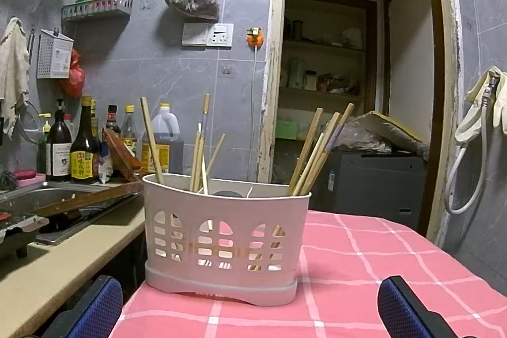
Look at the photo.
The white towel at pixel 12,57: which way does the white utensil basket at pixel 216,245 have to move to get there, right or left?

left

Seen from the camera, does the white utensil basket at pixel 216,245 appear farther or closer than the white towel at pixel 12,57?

closer

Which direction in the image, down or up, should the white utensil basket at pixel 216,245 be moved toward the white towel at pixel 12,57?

up

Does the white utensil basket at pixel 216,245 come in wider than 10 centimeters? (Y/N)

Y

